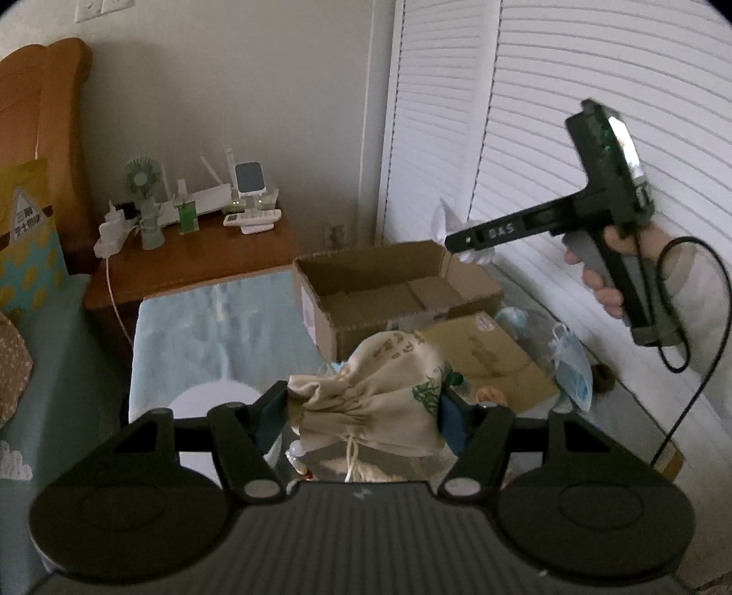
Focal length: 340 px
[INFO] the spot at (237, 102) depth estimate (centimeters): 74.3
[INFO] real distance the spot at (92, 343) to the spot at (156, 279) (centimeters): 20.8
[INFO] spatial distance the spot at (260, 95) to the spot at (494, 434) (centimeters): 95.9
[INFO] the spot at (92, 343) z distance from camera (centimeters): 53.3
